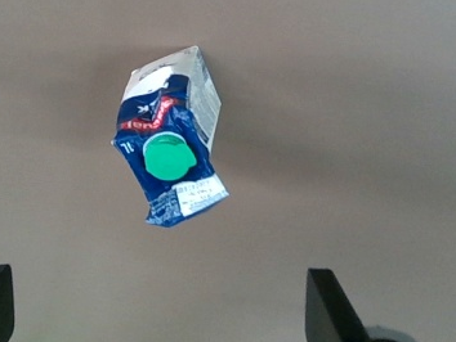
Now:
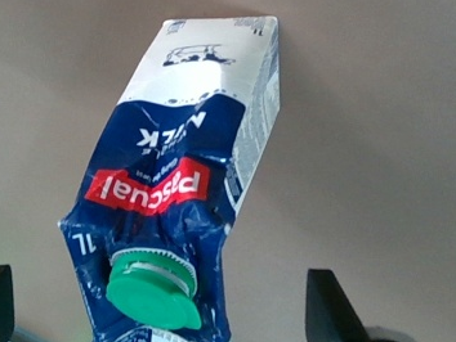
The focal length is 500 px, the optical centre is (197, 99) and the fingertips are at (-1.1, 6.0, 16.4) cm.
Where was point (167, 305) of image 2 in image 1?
[176, 155]
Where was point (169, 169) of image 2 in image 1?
[157, 110]
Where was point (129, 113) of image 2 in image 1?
[129, 103]
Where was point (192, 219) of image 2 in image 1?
[174, 113]
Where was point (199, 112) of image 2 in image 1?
[164, 85]
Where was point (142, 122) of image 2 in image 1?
[137, 104]
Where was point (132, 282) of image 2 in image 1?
[156, 148]
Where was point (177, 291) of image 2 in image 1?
[178, 143]
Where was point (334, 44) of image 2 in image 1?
[236, 50]
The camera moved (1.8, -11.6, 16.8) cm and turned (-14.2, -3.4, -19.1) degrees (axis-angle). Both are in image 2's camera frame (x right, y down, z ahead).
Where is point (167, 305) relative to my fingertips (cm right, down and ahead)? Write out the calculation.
Same point in image 1: (176, 155)
Lens distortion: small
Corrected for the turn = (176, 155) rotated by (14.2, 3.4, 19.1) degrees = (209, 28)
Shift in y = 28 - 305 = -277 px
Pixels from centre = 28 - 99 = -71 px
Depth = (focal length * move down - pixels from centre * move ahead) / shift = (500 * (-11.6) - (-71) * 16.8) / (-277) = (-5800 - (-1192.8)) / (-277) = -4607.2 / (-277) = 16.6 cm
Right of the camera = (x - centre x) * depth / focal length = (167 - 197) * 16.6 / 500 = -1.0 cm
Down from the camera = (y - centre y) * depth / focal length = (305 - 99) * 16.6 / 500 = 6.8 cm
From the fingertips = (right, down, depth) - fingertips = (-1.0, 6.8, 16.6) - (-1.1, 6.0, 16.4) = (0.1, 0.8, 0.2) cm
Between the fingers? yes
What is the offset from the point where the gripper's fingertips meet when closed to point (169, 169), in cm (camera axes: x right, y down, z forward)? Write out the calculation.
Same point in image 1: (157, 110)
Lens distortion: small
Corrected for the turn = (157, 110) rotated by (14.2, 3.4, 19.1) degrees = (205, -23)
Shift in y = -23 - 169 = -192 px
Pixels from centre = -23 - 99 = -122 px
Depth = (focal length * move down - pixels from centre * move ahead) / shift = (500 * (-11.6) - (-122) * 16.8) / (-192) = (-5800 - (-2049.6)) / (-192) = -3750.4 / (-192) = 19.5 cm
Right of the camera = (x - centre x) * depth / focal length = (169 - 197) * 19.5 / 500 = -1.1 cm
Down from the camera = (y - centre y) * depth / focal length = (169 - 99) * 19.5 / 500 = 2.7 cm
From the fingertips = (right, down, depth) - fingertips = (-1.1, 2.7, 19.5) - (-1.1, 6.0, 16.4) = (0.0, -3.3, 3.1) cm
Between the fingers? no
